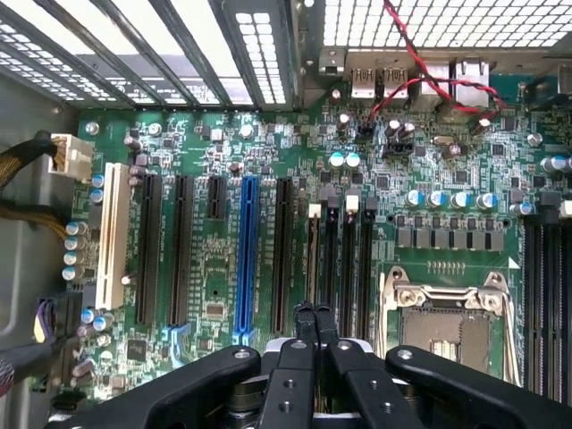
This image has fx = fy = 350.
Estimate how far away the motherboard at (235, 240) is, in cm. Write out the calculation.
Actual span ≈ 27.1 cm
Edges: (66, 247), (524, 229)
Span in the image = √((524 − 66)² + (247 − 229)²) = 458 px
Distance from the camera = focal length × actual span / span in the image = 350 × 27.1 / 458 = 20.7 cm
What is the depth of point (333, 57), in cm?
18.4
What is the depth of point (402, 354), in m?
0.10
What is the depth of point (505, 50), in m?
0.17
